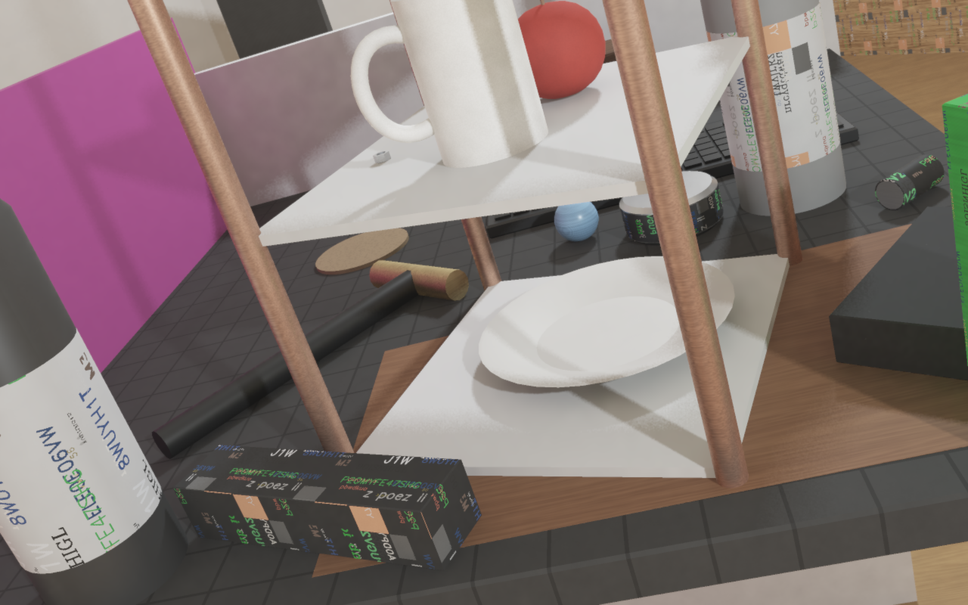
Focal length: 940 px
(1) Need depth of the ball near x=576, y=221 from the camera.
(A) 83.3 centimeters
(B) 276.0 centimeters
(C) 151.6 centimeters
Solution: (A) 83.3 centimeters
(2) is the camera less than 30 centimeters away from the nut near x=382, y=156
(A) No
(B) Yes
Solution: (A) No
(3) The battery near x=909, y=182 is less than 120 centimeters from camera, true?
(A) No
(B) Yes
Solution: (B) Yes
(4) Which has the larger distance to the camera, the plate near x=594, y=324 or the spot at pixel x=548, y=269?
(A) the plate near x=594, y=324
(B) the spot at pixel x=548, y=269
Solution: (B) the spot at pixel x=548, y=269
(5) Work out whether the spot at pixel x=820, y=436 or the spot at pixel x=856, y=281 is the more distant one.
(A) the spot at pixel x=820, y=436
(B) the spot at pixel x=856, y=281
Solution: (B) the spot at pixel x=856, y=281
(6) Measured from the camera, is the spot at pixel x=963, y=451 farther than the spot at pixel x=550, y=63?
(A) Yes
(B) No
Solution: (B) No
